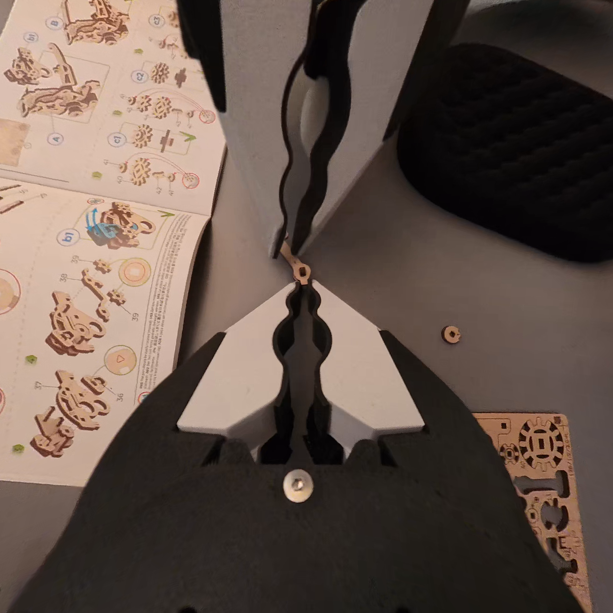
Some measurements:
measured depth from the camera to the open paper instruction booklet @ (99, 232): 0.132 meters
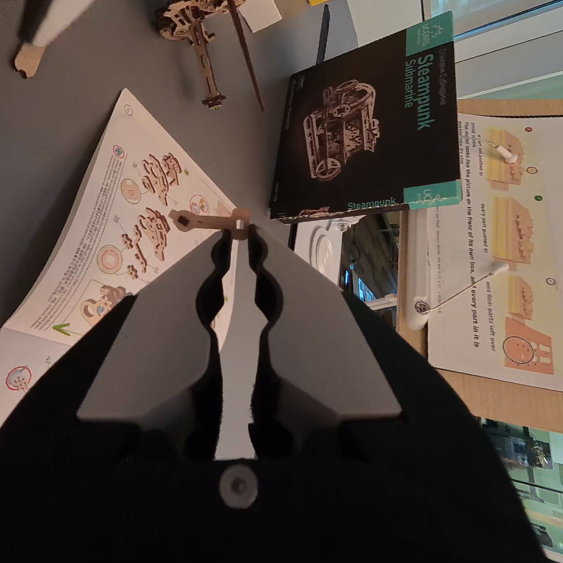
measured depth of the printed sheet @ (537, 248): 0.332 meters
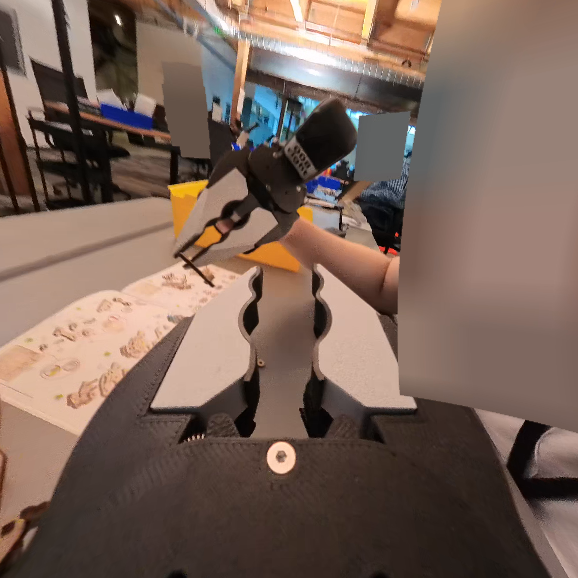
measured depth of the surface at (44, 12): 3.311 meters
